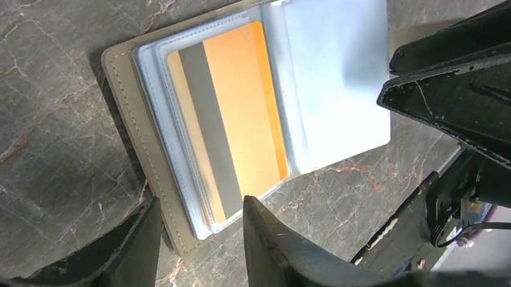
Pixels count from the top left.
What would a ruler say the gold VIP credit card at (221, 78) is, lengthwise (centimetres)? 8.4cm or so.
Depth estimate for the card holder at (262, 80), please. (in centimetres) That's 16.9cm.
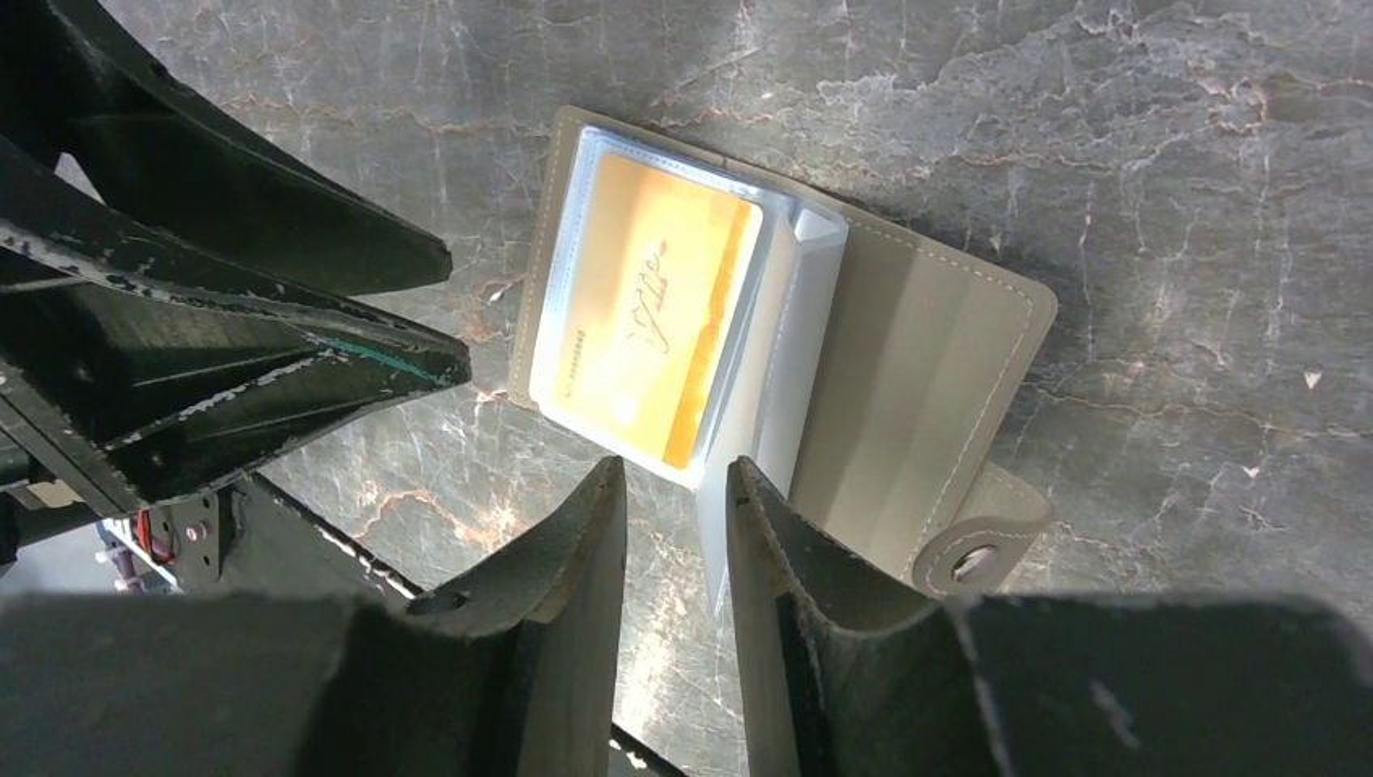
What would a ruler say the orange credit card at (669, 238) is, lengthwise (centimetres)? 8.4cm or so.
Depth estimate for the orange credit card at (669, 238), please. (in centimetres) That's 20.2cm.
